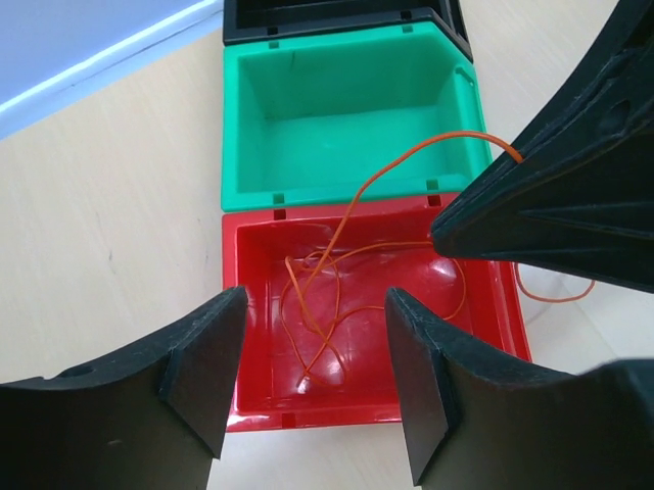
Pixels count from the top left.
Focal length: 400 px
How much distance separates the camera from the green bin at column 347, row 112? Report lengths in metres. 0.330
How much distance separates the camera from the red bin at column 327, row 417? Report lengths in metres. 0.200
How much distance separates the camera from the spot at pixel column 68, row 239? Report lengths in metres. 0.323
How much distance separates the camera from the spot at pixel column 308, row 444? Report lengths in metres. 0.270
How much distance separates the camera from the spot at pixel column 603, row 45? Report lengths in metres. 0.106
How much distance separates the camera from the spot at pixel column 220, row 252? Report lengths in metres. 0.310
